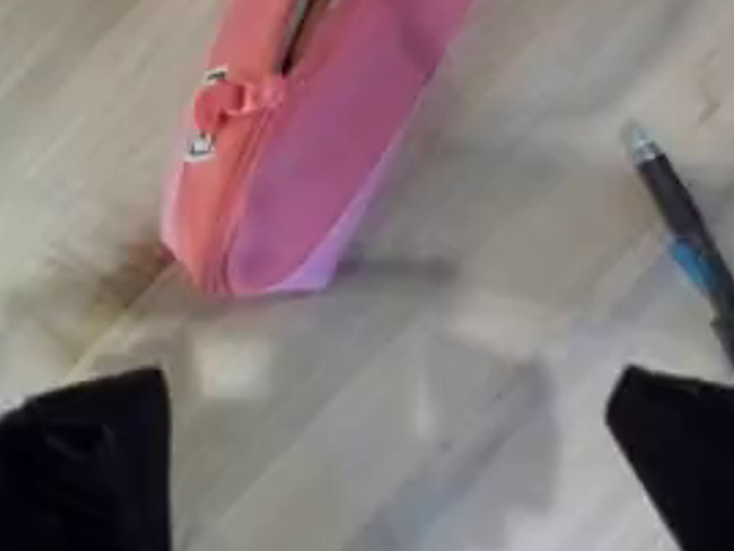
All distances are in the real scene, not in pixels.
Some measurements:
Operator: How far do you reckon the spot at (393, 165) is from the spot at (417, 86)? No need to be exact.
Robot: 6 centimetres
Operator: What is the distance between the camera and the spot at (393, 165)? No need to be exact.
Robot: 45 centimetres
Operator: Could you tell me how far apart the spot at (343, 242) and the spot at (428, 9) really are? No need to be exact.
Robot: 9 centimetres
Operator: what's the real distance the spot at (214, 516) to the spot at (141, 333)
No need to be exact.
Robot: 9 centimetres
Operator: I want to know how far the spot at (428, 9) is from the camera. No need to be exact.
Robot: 38 centimetres
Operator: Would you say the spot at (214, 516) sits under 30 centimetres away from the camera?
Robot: no
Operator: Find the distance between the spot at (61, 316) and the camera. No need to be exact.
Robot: 42 centimetres
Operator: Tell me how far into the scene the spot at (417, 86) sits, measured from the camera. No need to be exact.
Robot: 39 centimetres
